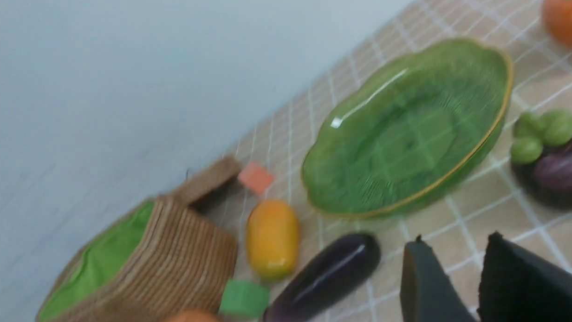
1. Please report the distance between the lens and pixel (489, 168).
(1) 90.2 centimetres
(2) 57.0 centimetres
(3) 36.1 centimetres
(3) 36.1 centimetres
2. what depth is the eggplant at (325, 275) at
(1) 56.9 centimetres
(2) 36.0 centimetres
(2) 36.0 centimetres
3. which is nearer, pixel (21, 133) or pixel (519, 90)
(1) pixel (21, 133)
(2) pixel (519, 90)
(2) pixel (519, 90)
